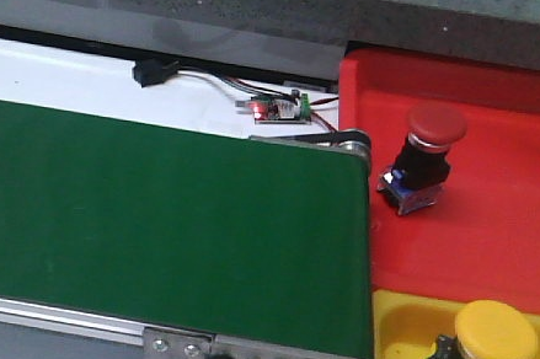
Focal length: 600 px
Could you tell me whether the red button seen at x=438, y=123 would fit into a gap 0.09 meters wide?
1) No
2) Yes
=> 2
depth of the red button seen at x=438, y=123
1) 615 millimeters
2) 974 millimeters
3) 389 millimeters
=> 3
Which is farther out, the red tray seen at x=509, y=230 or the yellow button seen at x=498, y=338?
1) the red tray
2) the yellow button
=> 1
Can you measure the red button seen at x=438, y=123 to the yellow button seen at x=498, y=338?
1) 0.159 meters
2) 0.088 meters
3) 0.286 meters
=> 1
